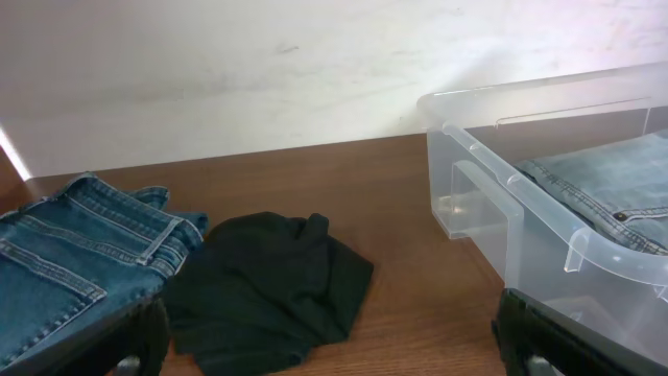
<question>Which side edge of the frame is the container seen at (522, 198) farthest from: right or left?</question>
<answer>left</answer>
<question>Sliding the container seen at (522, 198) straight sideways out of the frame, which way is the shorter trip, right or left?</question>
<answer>right</answer>
